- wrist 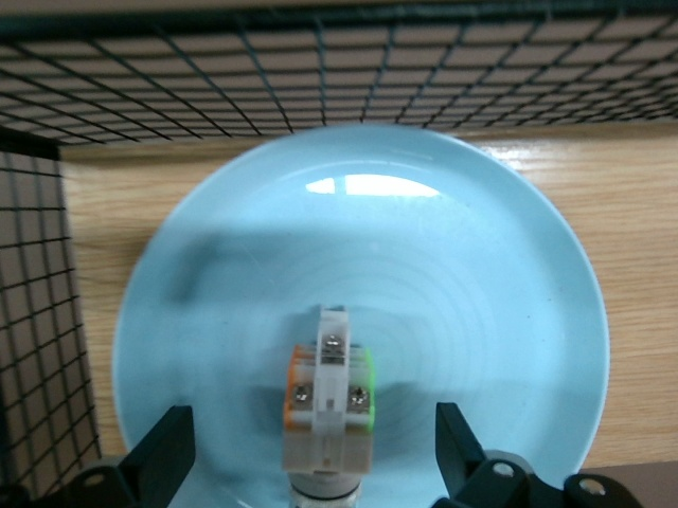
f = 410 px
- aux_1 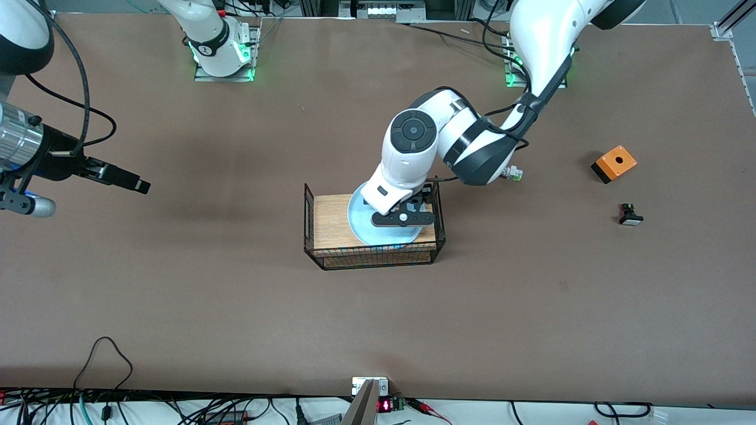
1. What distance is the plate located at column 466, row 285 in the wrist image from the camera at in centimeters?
Looks like 16.7cm.
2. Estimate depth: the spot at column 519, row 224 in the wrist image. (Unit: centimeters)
Estimated at 15.8cm.
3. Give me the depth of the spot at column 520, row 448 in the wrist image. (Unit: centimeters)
That's 17.4cm.
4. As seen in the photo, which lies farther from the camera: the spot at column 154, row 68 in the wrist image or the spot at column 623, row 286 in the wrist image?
The spot at column 623, row 286 in the wrist image.
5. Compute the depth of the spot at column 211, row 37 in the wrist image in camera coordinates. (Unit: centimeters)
Around 7.2cm.
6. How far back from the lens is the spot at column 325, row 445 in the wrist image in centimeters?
Looks like 13.3cm.
